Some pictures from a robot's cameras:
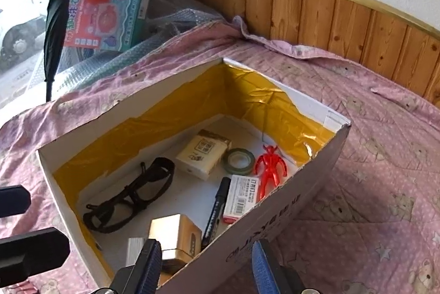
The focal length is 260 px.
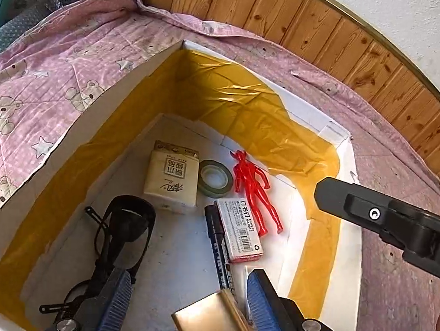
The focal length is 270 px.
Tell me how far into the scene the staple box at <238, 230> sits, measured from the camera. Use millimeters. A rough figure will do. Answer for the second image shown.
The camera is 289 mm from the staple box at <238, 230>.
